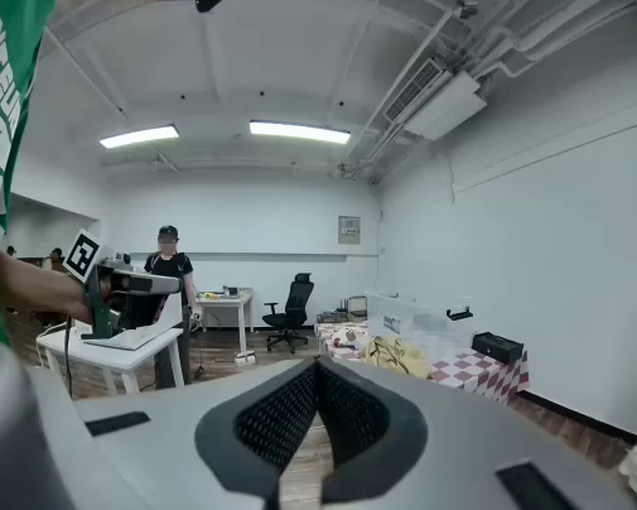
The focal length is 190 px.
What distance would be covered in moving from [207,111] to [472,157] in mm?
3317

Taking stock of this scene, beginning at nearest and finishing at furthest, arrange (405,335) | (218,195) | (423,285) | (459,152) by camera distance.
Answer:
(405,335)
(459,152)
(423,285)
(218,195)

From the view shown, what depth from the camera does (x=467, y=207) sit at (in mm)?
1880

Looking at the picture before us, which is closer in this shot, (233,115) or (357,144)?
(233,115)

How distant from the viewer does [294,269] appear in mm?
3512

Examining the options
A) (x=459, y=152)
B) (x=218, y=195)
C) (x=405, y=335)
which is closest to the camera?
(x=405, y=335)

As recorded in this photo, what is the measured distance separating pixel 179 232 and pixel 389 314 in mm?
3610

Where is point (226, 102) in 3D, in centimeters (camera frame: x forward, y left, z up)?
(200.4, 120.1, 201.2)

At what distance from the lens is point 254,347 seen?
8.334 feet

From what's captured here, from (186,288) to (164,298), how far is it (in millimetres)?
1419

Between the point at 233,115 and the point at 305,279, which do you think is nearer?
the point at 233,115

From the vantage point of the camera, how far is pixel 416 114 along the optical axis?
1.70 meters

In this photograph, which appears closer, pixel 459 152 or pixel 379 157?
pixel 459 152

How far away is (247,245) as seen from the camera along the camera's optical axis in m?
3.28

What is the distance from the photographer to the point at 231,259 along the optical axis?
3.28 meters

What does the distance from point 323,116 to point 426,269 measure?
2.61m

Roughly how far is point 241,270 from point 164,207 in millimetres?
1911

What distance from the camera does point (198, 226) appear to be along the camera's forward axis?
121.80 inches

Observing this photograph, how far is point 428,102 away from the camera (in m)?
1.51

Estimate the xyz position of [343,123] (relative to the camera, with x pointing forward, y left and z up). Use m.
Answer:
(2.349, -0.345, 1.828)

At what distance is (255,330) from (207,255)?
5.340 ft

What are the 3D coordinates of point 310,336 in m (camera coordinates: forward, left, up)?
(3.107, 0.132, -1.401)

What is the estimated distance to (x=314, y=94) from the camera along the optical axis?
2.05m
